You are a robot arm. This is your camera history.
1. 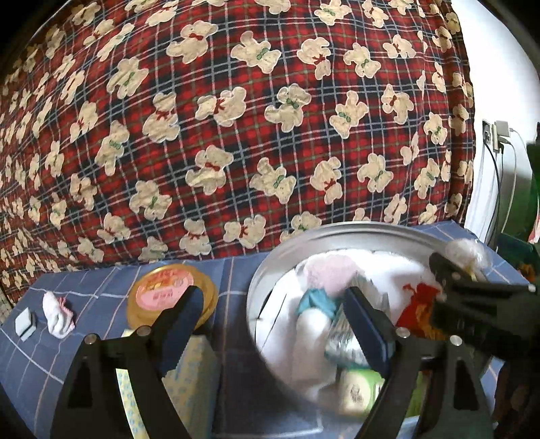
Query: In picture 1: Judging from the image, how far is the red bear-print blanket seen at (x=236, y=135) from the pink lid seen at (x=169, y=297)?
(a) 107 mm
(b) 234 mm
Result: (b) 234 mm
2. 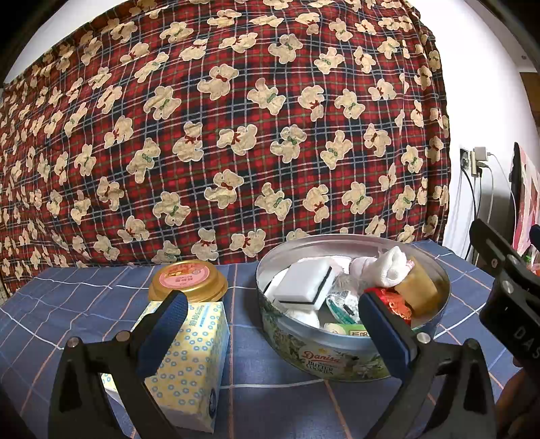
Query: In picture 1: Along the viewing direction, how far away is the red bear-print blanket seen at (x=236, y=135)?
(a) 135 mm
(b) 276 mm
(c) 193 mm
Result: (b) 276 mm
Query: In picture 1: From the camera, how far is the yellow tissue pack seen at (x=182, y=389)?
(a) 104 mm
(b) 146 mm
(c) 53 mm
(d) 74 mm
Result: (a) 104 mm
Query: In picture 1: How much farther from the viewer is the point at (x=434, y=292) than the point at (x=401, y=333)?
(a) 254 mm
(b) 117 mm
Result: (b) 117 mm
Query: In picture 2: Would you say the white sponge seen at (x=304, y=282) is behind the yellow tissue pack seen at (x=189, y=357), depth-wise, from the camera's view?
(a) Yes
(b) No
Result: (a) Yes
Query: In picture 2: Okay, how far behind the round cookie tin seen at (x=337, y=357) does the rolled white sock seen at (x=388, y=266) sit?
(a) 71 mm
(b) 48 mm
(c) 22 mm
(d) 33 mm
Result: (a) 71 mm
